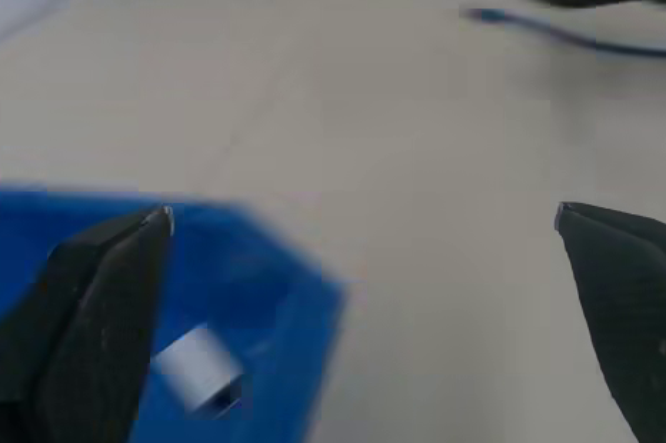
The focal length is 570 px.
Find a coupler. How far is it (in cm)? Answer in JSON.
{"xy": [200, 365], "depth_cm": 24.3}
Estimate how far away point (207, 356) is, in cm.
24.7
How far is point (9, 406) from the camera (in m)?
0.06
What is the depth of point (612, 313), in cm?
8.4
